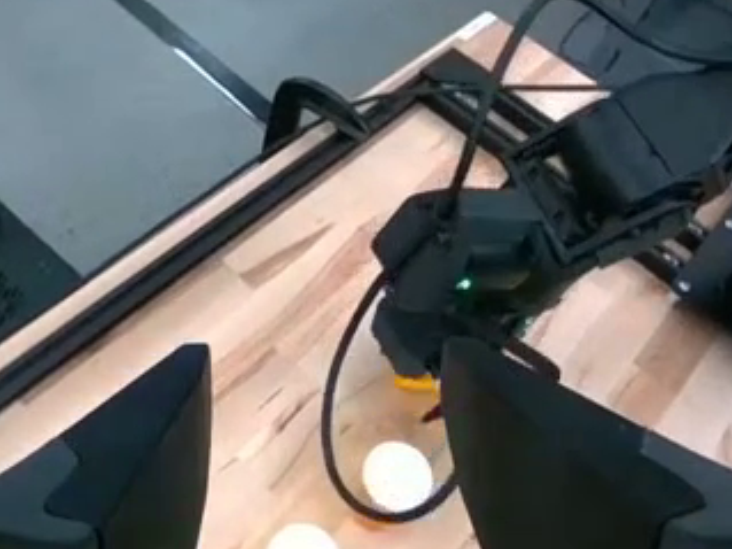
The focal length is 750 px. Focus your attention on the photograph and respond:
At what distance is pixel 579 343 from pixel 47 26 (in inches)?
67.75

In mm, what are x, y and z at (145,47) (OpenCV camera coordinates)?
(-592, -610, 1908)

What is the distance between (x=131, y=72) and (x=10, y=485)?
1.954 metres

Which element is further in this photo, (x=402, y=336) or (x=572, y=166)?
(x=402, y=336)

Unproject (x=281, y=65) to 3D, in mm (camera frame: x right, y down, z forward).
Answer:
(-236, -570, 1996)

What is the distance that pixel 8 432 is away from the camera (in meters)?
0.506

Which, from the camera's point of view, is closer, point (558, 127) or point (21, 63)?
point (558, 127)

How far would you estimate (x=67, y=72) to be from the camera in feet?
5.877

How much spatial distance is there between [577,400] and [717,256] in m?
0.727

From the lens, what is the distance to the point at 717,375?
2.327 ft

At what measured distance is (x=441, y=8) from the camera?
7.582 ft

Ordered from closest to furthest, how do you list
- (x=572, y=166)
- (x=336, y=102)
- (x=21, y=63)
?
(x=572, y=166) → (x=336, y=102) → (x=21, y=63)

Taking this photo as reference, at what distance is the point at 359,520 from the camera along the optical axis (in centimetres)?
54.6

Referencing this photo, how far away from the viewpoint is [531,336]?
2.225 ft

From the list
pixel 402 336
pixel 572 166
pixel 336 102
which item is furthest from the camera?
pixel 336 102

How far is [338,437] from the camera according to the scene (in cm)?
57.6

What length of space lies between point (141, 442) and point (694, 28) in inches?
89.12

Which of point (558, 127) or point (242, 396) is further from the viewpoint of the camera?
point (242, 396)

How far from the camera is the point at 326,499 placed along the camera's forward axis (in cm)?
54.7

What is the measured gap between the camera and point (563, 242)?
42.4 cm

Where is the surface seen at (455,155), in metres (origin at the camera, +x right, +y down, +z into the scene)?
(0.087, -0.122, 0.775)

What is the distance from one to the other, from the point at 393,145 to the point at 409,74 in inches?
3.79

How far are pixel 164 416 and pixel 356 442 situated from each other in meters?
0.512
